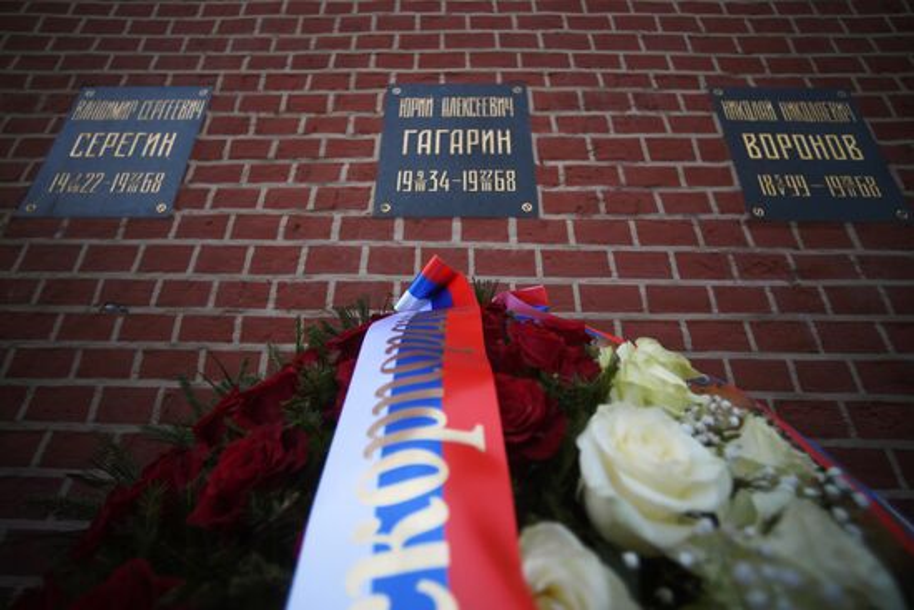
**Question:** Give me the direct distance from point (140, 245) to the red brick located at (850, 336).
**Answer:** roughly 2.44 meters

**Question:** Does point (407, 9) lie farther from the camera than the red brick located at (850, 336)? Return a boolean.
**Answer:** true

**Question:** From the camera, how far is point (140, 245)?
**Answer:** roughly 1.95 meters

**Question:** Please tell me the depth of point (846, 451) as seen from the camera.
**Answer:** roughly 1.63 meters

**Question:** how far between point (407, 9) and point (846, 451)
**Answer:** roughly 2.41 meters

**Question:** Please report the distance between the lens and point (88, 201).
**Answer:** roughly 2.01 meters

